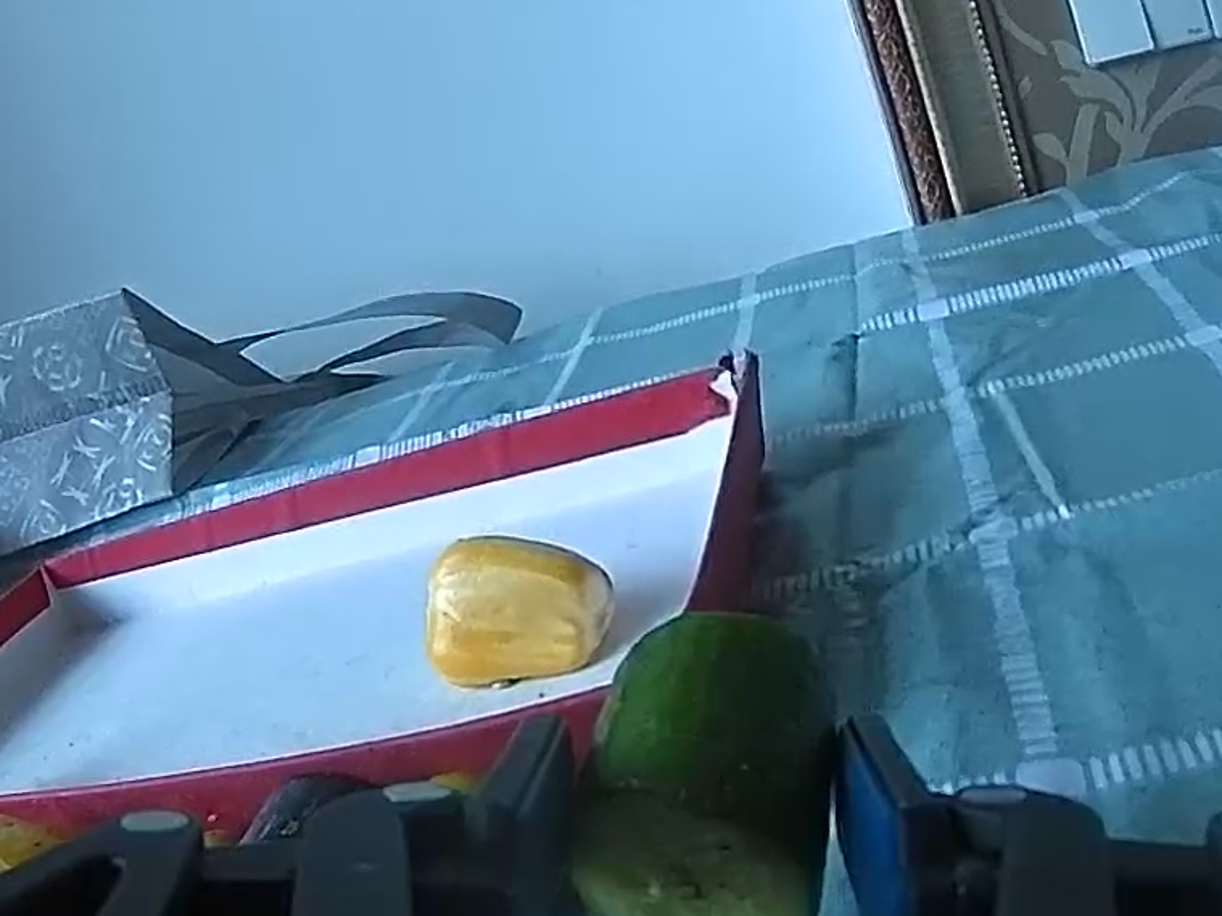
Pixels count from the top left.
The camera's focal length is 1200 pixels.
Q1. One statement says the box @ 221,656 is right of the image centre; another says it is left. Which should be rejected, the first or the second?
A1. The first

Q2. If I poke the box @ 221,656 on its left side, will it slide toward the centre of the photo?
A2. Yes

